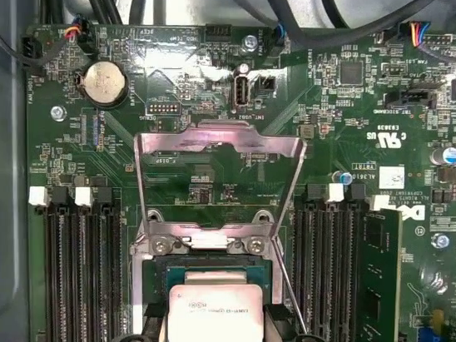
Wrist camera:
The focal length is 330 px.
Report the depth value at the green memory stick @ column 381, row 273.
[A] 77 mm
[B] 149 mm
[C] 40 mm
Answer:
B
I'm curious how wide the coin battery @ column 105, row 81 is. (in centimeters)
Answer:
2.1 cm
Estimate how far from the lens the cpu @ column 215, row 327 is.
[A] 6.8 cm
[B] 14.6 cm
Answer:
B
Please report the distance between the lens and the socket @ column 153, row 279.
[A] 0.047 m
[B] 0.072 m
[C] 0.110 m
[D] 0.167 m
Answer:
D
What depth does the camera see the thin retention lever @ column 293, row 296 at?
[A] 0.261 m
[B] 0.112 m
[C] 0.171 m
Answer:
C
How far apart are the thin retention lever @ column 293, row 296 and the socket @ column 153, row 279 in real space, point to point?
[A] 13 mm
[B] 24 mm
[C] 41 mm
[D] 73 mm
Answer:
D
